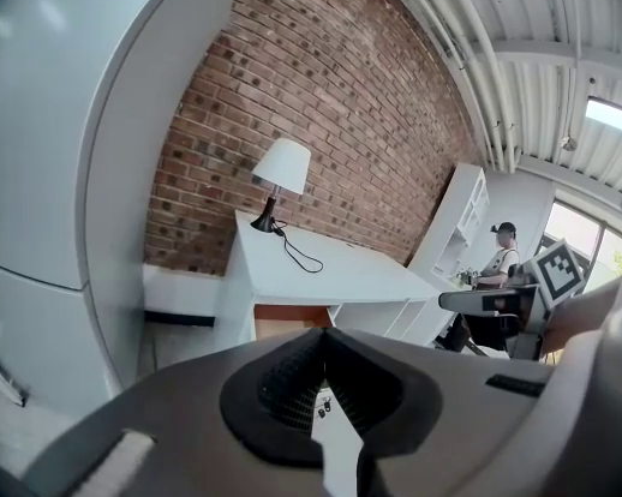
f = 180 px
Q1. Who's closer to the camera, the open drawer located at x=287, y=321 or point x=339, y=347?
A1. Point x=339, y=347

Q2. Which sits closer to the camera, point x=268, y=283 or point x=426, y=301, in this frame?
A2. Point x=268, y=283

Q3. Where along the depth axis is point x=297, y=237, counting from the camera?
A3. Roughly 88.8 cm

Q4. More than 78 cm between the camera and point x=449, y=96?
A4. Yes

